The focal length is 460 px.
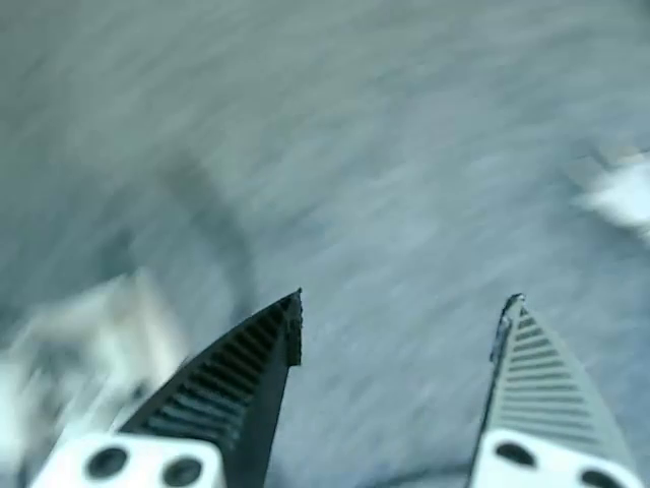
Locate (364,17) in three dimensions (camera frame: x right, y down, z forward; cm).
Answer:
(1.6, -8.8, 17.9)

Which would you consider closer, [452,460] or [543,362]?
[543,362]

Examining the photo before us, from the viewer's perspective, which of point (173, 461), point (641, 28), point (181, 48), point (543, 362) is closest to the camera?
point (173, 461)

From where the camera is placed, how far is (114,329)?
197 millimetres

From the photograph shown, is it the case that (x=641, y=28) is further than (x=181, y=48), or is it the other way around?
(x=181, y=48)

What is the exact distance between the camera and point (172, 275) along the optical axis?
8.42 inches

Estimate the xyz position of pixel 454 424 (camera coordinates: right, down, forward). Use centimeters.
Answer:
(5.9, 8.0, 20.8)

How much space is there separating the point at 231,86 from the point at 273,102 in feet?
0.063

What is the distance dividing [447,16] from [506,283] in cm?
10.7

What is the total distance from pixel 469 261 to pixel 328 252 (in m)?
0.059

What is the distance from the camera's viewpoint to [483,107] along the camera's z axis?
0.178m

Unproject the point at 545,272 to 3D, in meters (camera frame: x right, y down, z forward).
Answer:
(0.090, 0.011, 0.187)

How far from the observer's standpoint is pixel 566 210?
0.593ft

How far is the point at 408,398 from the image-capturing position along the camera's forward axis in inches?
8.21

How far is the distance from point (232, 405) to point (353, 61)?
0.142m

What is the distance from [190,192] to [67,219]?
0.207 feet

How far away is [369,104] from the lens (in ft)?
0.606

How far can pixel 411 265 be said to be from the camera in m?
0.195

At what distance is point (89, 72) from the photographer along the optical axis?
202 millimetres

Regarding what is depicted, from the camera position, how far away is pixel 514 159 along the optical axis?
0.590ft

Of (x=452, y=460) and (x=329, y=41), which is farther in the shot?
(x=452, y=460)

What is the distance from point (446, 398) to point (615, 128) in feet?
0.422

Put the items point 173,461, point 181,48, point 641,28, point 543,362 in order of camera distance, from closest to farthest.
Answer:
point 173,461 → point 543,362 → point 641,28 → point 181,48
